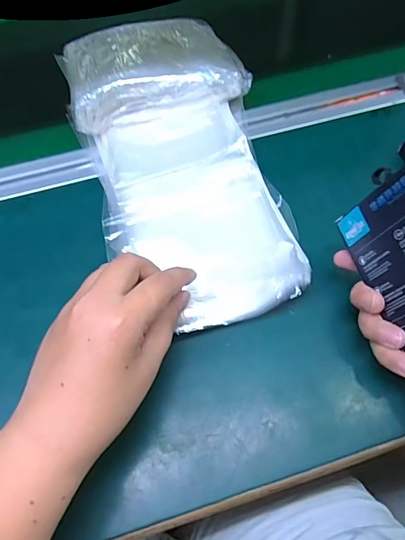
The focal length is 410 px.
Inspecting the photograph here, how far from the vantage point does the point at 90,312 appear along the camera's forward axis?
0.221 meters

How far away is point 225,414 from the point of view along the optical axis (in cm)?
29.3

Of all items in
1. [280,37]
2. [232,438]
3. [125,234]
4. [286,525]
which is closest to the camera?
[232,438]

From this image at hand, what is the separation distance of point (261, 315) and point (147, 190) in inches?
5.72

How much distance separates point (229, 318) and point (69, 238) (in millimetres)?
164

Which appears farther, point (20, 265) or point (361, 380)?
point (20, 265)

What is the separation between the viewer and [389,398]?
0.950 ft

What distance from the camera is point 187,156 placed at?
36.7 cm

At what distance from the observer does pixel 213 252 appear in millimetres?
333

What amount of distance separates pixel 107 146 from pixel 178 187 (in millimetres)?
94

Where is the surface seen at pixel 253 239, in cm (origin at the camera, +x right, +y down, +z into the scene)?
(4.2, -2.5, 33.3)

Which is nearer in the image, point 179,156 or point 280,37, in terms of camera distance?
point 179,156

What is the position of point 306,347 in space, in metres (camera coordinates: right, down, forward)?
(0.080, 0.059, 0.315)

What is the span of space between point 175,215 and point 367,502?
34.0 cm

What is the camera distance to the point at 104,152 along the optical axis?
39.7cm

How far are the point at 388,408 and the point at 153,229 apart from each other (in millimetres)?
223

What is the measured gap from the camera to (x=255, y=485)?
0.273 m

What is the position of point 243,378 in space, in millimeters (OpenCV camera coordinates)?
(30, 80, 303)

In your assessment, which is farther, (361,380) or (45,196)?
(45,196)

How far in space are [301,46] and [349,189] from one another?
530 mm

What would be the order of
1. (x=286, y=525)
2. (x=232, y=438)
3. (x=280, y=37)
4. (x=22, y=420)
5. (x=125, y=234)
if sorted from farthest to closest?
(x=280, y=37) > (x=286, y=525) > (x=125, y=234) > (x=232, y=438) > (x=22, y=420)

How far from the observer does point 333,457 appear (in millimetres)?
280

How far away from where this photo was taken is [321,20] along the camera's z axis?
0.735 m
